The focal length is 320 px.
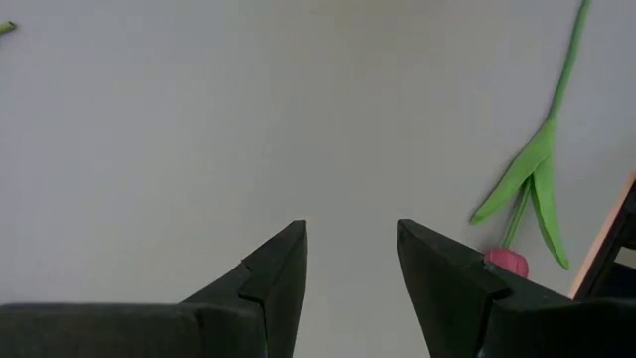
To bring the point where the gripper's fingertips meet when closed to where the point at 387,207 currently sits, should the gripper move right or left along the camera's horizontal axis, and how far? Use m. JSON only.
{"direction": "right", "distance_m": 0.042}

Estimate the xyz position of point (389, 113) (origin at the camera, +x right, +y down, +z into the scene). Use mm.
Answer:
(53, -53, 250)

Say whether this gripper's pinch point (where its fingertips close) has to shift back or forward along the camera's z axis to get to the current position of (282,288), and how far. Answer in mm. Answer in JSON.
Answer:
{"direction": "back", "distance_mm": 38}

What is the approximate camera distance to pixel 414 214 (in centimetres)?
25.7

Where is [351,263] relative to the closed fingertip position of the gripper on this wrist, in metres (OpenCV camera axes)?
(0.014, 0.044, 0.144)

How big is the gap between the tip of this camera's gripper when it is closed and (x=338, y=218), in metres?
0.14

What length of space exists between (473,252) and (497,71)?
0.766 feet

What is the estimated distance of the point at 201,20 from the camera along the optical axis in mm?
229

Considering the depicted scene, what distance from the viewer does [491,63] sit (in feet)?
0.84

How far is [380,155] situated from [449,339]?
18.8 centimetres

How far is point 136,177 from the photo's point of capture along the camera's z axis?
230mm

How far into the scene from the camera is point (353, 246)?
0.25m

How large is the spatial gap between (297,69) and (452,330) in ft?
0.69

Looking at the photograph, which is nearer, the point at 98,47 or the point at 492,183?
the point at 98,47

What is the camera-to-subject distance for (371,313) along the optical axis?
0.26m

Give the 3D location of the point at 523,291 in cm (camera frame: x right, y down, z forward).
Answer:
(3.9, 2.1, 6.1)

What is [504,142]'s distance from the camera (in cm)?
26.3

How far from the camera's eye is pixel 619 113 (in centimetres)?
27.4

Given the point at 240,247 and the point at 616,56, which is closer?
the point at 240,247

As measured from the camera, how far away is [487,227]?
10.41 inches

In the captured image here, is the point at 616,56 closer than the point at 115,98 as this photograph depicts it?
No

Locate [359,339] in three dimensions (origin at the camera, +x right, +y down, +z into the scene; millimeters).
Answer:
(31, 126, 258)

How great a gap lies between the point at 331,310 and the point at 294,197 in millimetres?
95

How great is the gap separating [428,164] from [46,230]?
0.933ft

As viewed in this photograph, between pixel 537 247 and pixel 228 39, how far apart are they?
0.30 meters
